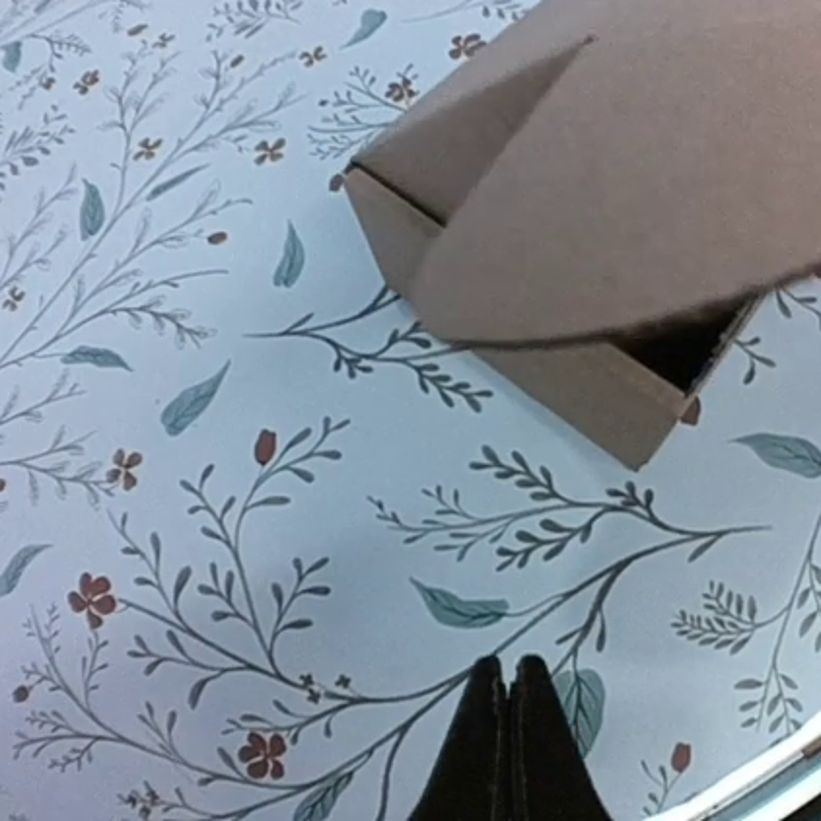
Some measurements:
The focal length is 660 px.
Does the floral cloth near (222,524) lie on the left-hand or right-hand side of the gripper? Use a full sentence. Horizontally, the floral cloth near (222,524) is offset from the gripper to the left.
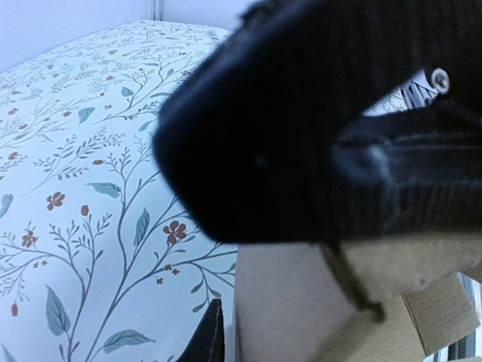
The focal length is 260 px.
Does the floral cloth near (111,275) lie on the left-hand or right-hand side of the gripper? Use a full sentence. Horizontally, the floral cloth near (111,275) is offset from the gripper to the left.
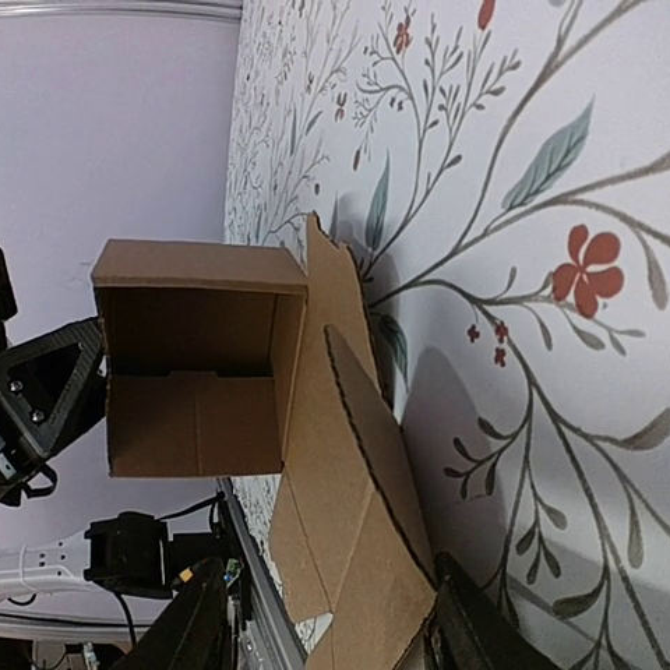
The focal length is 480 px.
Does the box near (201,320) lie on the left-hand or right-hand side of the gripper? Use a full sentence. Horizontally, the box near (201,320) is offset from the gripper to the left.
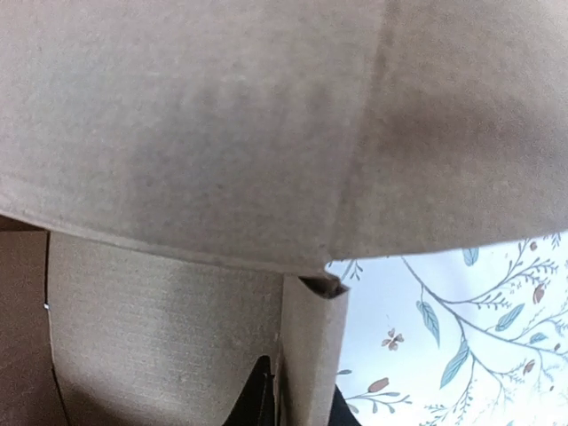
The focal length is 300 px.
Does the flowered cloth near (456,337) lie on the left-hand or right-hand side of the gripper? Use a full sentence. Horizontally, the flowered cloth near (456,337) is offset from the gripper to the right.
